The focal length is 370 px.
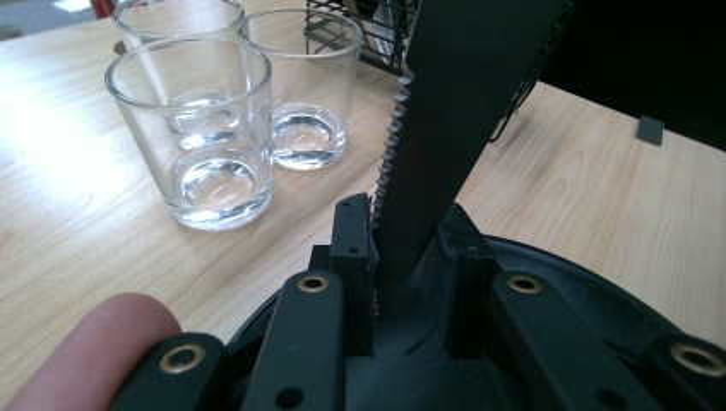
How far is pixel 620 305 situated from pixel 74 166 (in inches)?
12.84

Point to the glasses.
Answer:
[194,129]

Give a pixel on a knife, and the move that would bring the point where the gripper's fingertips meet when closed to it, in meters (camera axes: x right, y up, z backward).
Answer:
(446,112), offset (0.006, 0.024, 0.047)

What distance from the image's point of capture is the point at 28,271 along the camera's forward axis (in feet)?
0.613

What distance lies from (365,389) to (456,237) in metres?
0.103

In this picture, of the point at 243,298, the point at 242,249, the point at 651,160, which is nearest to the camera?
the point at 243,298

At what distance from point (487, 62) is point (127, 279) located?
0.201 meters

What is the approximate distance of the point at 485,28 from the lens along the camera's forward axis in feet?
0.186

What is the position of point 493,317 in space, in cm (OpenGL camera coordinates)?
(2.5, -2.1, -7.0)

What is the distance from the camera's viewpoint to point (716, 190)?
0.294 meters

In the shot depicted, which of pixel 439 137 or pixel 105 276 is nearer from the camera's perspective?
pixel 439 137

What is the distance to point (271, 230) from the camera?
0.725 feet

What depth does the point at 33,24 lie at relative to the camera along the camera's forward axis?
1762 millimetres

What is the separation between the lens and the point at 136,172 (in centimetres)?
24.3

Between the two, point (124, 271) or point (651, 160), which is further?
point (651, 160)

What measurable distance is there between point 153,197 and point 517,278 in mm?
224

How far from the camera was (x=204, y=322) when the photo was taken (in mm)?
178

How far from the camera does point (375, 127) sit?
0.305 meters

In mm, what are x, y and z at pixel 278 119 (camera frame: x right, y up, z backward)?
(-51, 53, -227)
